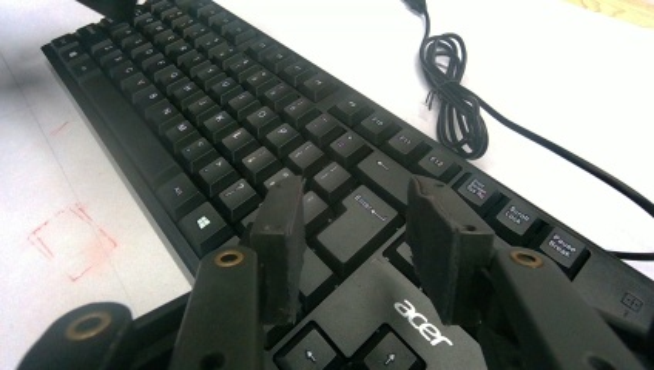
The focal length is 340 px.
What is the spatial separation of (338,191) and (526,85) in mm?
164

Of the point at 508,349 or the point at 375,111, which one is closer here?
the point at 508,349

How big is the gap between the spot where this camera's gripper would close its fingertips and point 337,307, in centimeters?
4.2

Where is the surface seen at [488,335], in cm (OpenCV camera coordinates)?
(3.5, 3.3, 7.2)

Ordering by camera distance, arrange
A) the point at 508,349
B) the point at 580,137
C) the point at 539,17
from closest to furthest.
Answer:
the point at 508,349 → the point at 580,137 → the point at 539,17

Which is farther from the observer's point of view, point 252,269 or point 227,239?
point 227,239

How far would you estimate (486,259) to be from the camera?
0.237ft

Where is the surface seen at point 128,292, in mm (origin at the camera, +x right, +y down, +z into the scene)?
(-89, 48, 149)

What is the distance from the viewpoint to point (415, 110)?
21.4 cm

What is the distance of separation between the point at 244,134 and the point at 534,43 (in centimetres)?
23.1

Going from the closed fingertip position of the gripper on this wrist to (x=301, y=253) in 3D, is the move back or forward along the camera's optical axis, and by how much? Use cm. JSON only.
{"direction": "back", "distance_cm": 2.4}

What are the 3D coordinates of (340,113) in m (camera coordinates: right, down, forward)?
(0.007, -0.039, 0.182)

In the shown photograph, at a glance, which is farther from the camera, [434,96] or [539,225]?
[434,96]

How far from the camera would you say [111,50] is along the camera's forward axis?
0.235 meters

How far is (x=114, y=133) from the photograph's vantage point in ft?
0.617

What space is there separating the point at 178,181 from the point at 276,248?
0.108 metres

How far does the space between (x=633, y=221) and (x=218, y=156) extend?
206mm

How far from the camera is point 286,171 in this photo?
6.30 inches

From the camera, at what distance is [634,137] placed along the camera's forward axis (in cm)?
19.4

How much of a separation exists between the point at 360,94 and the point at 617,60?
19.9cm

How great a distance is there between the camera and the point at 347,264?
5.22 inches

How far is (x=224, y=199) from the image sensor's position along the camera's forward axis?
152 millimetres

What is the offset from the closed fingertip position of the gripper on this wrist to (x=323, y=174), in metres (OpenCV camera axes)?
(-0.010, -0.011, 0.044)

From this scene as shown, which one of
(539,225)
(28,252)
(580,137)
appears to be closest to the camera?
(539,225)

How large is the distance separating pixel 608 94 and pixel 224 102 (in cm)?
24.5

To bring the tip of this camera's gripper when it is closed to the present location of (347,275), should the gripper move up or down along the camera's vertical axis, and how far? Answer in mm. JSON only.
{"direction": "down", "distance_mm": 30}

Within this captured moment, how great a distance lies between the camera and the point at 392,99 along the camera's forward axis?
22.1 centimetres
